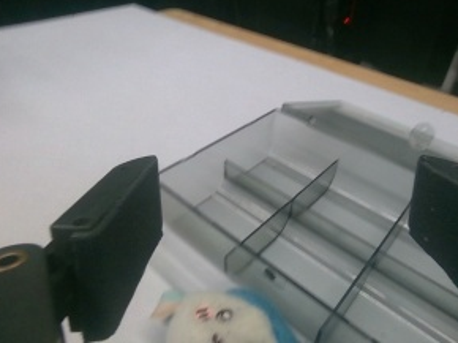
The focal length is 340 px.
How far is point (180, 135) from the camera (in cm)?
30.9
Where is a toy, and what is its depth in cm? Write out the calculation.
Position in the image: (213, 316)
Edge pixels: (153, 316), (280, 316)
Size in the image = 280 - 153 = 127 px
Real size ≈ 6.5 cm
Depth = focal length · real size / size in the image = 340 · 6.5 / 127 = 17.4 cm
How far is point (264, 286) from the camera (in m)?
0.17
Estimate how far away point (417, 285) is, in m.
0.19
